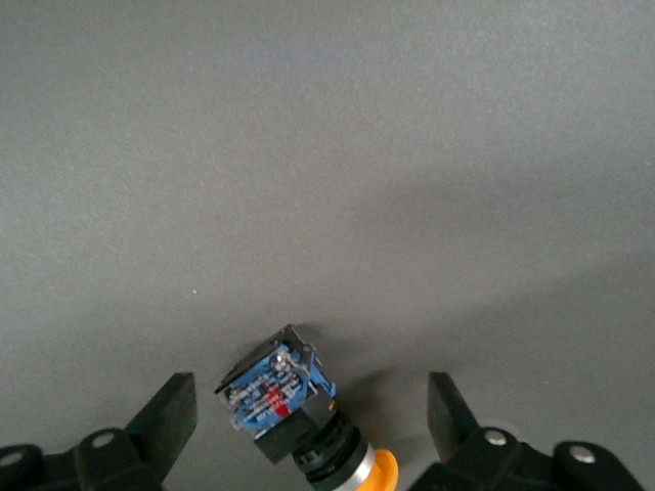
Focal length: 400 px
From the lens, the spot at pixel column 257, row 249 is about 17.5 centimetres away.
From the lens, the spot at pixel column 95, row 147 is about 16.9 centimetres away.
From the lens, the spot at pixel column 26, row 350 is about 18.1 centimetres away.
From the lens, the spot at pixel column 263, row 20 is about 16.2 centimetres away.
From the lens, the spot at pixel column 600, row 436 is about 18.6 centimetres away.
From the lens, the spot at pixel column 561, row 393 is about 18.3 centimetres away.
